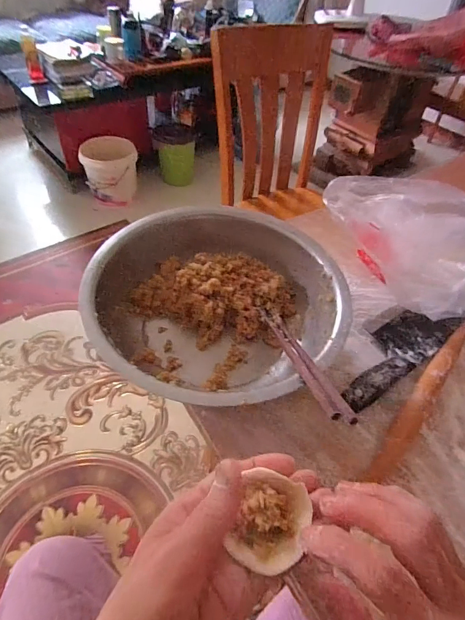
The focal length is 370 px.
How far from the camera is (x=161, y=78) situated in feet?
6.056

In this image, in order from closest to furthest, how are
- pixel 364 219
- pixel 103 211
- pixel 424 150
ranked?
pixel 364 219
pixel 103 211
pixel 424 150

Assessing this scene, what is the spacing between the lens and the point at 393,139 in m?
2.041

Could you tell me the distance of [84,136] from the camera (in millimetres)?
1799

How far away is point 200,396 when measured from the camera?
12.42 inches

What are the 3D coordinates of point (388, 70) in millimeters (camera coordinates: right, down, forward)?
(707, -1084, 1653)

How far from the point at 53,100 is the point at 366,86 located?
1.509 meters

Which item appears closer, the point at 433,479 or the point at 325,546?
the point at 325,546

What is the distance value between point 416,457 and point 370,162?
1.931 m

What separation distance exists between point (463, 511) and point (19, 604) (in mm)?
556

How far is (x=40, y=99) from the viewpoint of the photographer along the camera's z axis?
174.9 cm

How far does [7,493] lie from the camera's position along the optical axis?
982 mm

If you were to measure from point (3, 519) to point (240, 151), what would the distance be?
1.235 m

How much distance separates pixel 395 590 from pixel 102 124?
2080 millimetres

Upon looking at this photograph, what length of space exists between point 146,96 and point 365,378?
6.308ft

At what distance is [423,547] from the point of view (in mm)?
182

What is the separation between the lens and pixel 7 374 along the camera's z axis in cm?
121.9

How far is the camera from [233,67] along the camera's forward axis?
0.995 meters

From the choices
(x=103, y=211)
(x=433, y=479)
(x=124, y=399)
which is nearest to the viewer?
(x=433, y=479)

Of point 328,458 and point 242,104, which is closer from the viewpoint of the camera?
point 328,458

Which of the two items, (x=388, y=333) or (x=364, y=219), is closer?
(x=388, y=333)

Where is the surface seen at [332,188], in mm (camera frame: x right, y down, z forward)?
(152, -184, 555)

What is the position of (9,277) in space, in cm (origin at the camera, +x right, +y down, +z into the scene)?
(-85.8, -12.6, 140.6)
